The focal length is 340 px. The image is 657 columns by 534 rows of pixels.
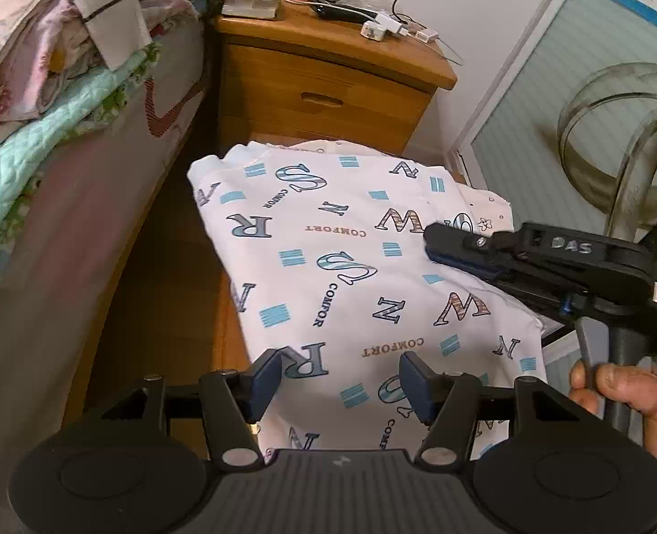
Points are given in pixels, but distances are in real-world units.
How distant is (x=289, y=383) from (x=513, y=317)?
0.459 feet

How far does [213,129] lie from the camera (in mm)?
767

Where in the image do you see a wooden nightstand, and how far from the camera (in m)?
(328,87), 0.562 m

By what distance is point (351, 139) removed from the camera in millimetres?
663

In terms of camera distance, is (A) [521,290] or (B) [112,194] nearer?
(A) [521,290]

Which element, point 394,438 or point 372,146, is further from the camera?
point 372,146

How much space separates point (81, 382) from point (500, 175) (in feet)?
3.330

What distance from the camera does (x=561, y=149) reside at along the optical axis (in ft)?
1.924

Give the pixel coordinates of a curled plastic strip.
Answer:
(631, 146)

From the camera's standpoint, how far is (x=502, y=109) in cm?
81.4

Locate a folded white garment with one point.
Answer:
(337, 237)

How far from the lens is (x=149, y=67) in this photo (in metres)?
0.326

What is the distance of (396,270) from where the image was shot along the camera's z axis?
0.189 meters

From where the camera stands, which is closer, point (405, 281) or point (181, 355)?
point (405, 281)

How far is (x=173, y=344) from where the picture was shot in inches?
24.98

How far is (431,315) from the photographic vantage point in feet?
0.573

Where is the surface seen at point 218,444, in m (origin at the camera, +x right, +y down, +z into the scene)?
(-0.024, 0.038, 0.064)

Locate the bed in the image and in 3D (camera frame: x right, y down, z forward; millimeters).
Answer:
(87,219), at (-266, -55, 303)

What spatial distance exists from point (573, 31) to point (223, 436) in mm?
968

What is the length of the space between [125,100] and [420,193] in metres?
0.339

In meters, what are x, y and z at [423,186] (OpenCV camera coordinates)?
(0.070, -0.061, 0.242)
